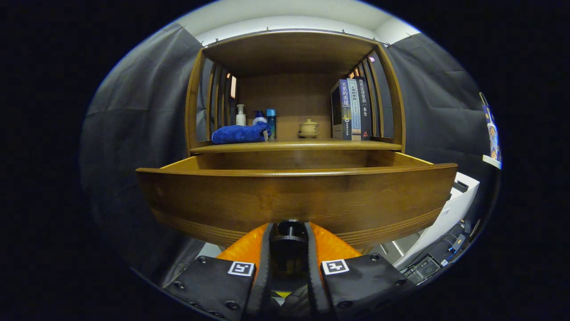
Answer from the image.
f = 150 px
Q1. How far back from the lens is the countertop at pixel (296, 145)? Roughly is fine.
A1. Somewhere near 31 cm.

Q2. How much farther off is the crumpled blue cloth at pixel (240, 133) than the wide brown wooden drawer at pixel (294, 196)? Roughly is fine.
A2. I'd say 27 cm.

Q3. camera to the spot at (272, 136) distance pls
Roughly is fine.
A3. Approximately 61 cm.

